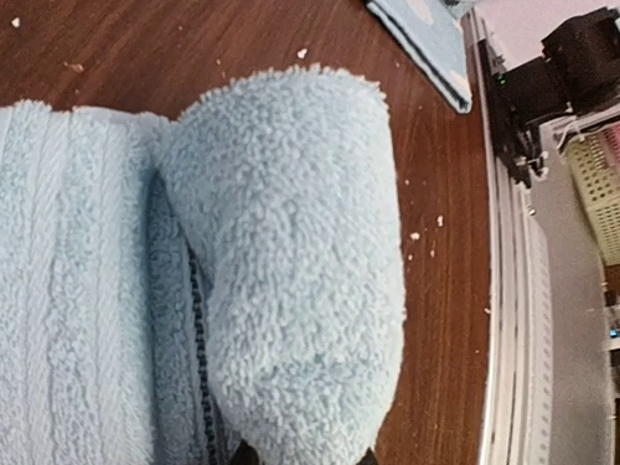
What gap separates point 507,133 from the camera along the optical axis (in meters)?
0.356

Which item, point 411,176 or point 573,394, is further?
point 573,394

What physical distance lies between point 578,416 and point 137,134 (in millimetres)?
471

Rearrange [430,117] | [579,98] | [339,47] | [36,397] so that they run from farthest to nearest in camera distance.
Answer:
[579,98] → [430,117] → [339,47] → [36,397]

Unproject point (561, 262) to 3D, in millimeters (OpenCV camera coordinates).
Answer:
(281, 32, 410)

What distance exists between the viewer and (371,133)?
8.7 centimetres

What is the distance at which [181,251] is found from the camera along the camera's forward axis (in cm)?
9.4

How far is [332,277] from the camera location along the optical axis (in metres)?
0.078

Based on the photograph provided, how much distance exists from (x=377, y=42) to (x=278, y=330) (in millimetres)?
223

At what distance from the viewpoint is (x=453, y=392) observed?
19.2 cm

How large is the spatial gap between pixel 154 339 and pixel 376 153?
6.4cm

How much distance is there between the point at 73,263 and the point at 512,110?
16.17 inches

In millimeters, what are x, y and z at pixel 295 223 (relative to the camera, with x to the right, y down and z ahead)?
(-3, -2, 78)

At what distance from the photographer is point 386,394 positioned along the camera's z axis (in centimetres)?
7.8

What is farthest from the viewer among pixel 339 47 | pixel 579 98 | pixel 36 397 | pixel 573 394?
pixel 573 394

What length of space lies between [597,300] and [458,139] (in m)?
0.468

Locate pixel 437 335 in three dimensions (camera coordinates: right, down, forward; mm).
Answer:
(62, 50, 194)

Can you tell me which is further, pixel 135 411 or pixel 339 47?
pixel 339 47

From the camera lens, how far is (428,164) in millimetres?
237

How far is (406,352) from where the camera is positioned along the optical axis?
0.173 meters

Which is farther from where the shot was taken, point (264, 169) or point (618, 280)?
point (618, 280)

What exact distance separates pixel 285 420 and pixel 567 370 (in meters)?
0.390

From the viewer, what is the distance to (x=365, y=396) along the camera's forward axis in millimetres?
75
